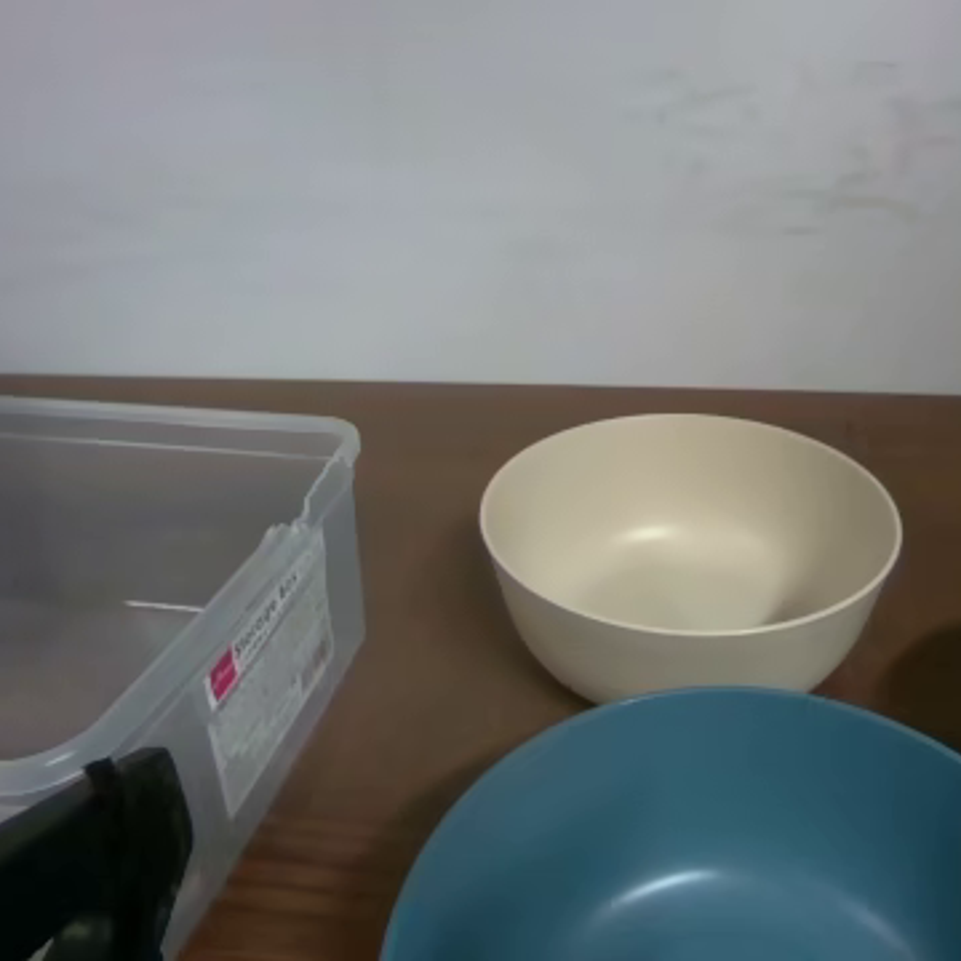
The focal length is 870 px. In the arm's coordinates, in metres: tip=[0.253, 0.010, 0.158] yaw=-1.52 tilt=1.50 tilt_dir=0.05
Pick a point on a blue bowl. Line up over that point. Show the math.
Blue bowl: pixel (746, 828)
Spot straight below the gripper: below the image
Offset right in the image ≈ 0.043 m
Offset up in the image ≈ 0.113 m
Image right, in the arm's axes = (cos(yaw), sin(yaw)) = (cos(-1.52), sin(-1.52)) = (0.051, -0.999)
Image up, in the arm's axes = (-sin(yaw), cos(yaw)) = (0.999, 0.051)
Move = offset right * image right + offset up * image up = 0.043 * (0.051, -0.999) + 0.113 * (0.999, 0.051) = (0.115, -0.037) m
Target = tip + move = (0.253, 0.010) + (0.115, -0.037) = (0.368, -0.027) m
Length of the move = sqrt(0.115^2 + (-0.037)^2) = 0.121 m
Lined up before the move (within 0.02 m)? 0.121 >= 0.02, so no
